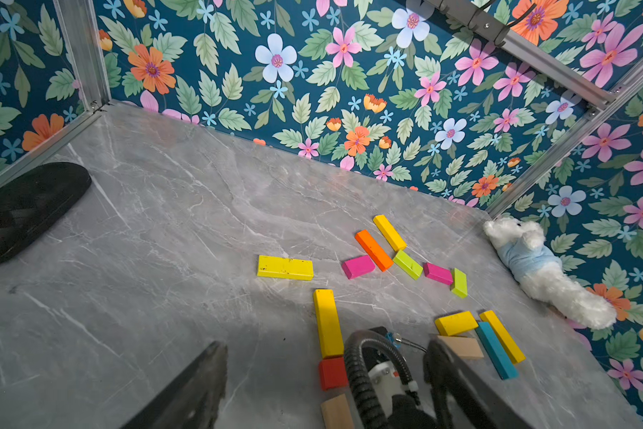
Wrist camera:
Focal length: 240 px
### Sideways and up-down adjustment to point the claw at the plain wood block at (330, 407)?
(A) 0 cm left, 23 cm up (B) 0 cm left, 23 cm down
B

### Forward distance along the approach axis, fingertips to the plain wood block at (330, 407)?
(A) 2 cm (B) 9 cm (C) 5 cm
B

